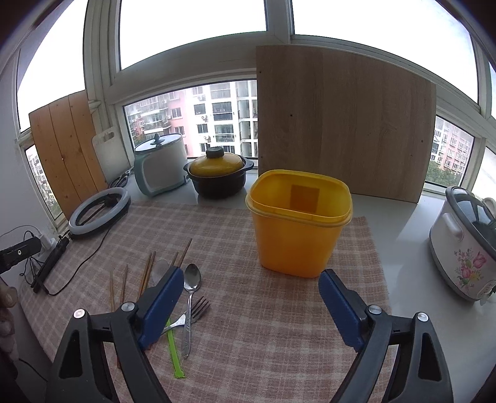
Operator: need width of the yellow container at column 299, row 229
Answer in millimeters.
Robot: 121 millimeters.
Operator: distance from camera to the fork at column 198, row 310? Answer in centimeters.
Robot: 26.5 centimeters.
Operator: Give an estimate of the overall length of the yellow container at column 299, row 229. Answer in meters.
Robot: 0.173 meters.
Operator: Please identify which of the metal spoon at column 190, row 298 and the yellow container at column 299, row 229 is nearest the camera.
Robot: The yellow container.
